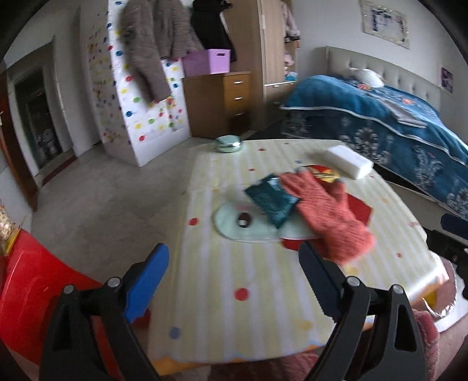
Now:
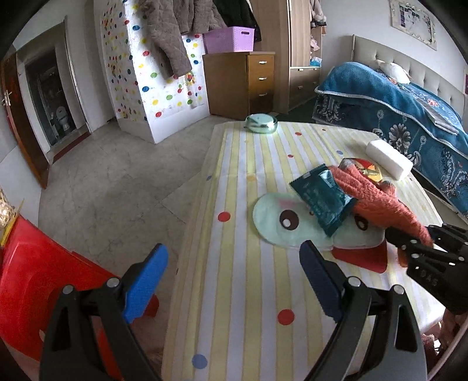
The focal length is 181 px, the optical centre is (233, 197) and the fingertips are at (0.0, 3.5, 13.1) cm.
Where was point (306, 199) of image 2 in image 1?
[258, 202]
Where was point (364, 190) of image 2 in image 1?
[307, 191]
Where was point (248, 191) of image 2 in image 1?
[213, 200]
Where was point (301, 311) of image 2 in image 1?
[254, 289]
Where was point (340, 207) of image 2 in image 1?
[285, 206]
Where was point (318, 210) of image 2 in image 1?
[269, 210]
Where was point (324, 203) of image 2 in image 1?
[272, 204]
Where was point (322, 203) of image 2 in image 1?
[270, 204]
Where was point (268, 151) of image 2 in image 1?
[233, 167]
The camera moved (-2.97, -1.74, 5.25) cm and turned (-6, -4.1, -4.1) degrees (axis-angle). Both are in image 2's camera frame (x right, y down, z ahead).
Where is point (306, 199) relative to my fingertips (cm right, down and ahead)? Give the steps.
Match in image 1: (258, 202)
Lens distortion: too large to triangulate
Estimated depth ≈ 18.9 cm
Right of the camera ≈ 8.2 cm
Down from the camera ≈ 0.1 cm
Offset = (right, down, depth) − fingertips = (8.2, 0.1, 18.9) − (0.0, 3.5, 13.1) = (8.2, -3.4, 5.8) cm
Between the fingers? no
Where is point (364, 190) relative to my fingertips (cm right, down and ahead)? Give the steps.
Match in image 1: (307, 191)
Lens distortion: too large to triangulate
Estimated depth ≈ 18.1 cm
Right of the camera ≈ 16.2 cm
Down from the camera ≈ -0.9 cm
Offset = (right, down, depth) − fingertips = (16.2, -0.9, 18.1) − (0.0, 3.5, 13.1) = (16.2, -4.4, 5.0) cm
Between the fingers? no
